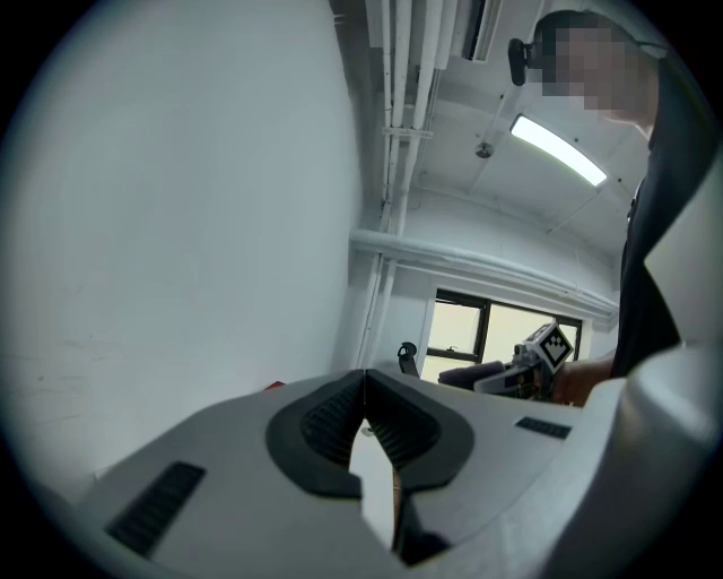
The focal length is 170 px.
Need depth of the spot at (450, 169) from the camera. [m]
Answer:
1.843
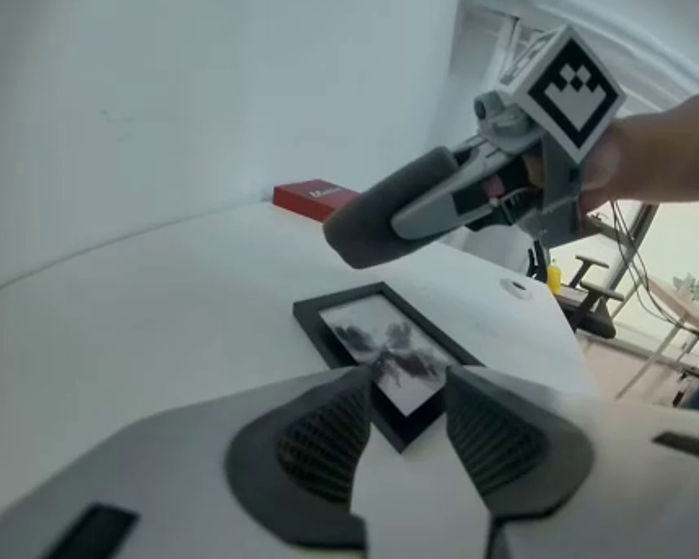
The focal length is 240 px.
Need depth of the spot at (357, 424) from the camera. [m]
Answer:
0.088
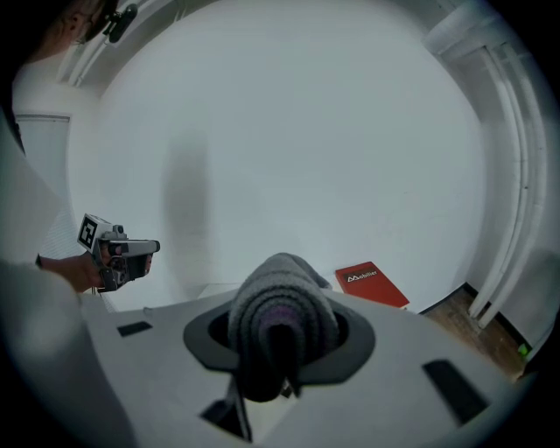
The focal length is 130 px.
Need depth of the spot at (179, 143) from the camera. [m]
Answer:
0.440
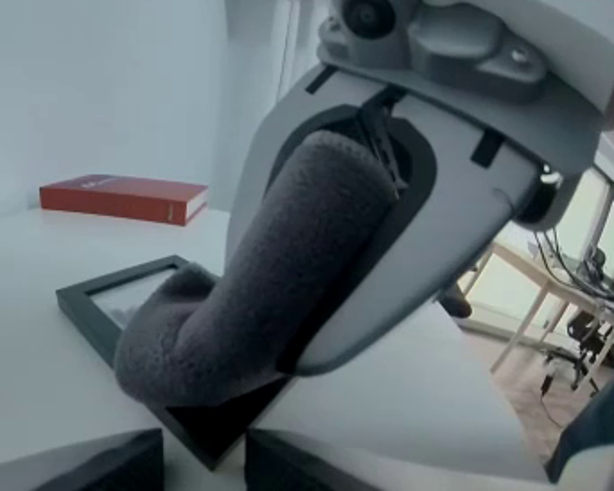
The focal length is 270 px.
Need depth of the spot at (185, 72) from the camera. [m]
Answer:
0.913
